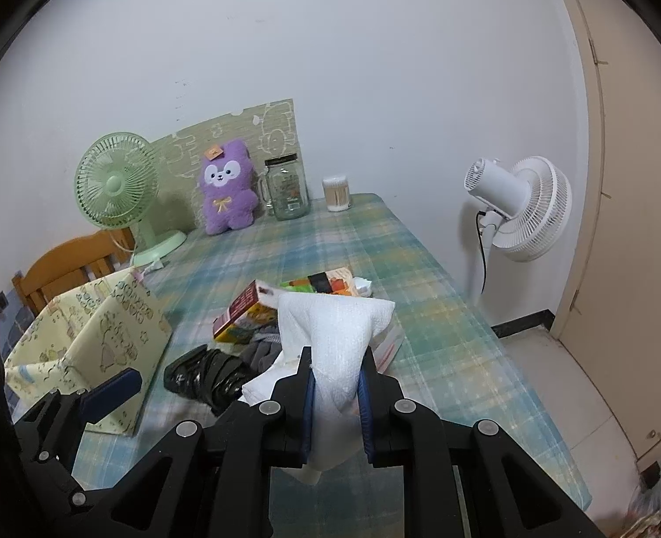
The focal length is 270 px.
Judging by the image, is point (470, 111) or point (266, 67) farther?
point (470, 111)

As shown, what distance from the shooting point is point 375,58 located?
521 mm

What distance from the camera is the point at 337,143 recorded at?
2.059 ft

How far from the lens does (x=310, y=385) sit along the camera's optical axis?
0.09 meters

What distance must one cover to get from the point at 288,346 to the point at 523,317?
126.8 cm

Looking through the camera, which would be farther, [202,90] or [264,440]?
[202,90]

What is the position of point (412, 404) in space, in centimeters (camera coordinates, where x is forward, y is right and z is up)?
(7.4, 2.5, -4.2)

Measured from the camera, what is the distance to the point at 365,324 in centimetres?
10.7

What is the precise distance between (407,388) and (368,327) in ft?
0.36

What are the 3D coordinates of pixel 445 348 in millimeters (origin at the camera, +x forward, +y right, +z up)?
(211, 99, -68)

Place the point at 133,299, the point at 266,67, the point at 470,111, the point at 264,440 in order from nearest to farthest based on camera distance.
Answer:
the point at 264,440 → the point at 133,299 → the point at 266,67 → the point at 470,111

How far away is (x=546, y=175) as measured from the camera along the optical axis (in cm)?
45.1

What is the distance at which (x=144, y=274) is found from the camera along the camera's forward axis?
486 millimetres

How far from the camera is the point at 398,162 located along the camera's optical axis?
2.166ft

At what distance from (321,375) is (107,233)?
86.9cm

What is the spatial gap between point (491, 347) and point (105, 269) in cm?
101.7

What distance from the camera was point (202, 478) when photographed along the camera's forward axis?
0.05 m

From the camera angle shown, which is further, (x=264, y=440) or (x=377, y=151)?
(x=377, y=151)

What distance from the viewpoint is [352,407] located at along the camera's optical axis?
0.10 meters

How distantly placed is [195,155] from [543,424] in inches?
31.75

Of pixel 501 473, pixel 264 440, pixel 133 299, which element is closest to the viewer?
pixel 501 473

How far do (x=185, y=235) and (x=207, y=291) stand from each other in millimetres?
359

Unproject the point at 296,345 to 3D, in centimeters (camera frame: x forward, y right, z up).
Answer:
(13.3, -1.7, -3.8)
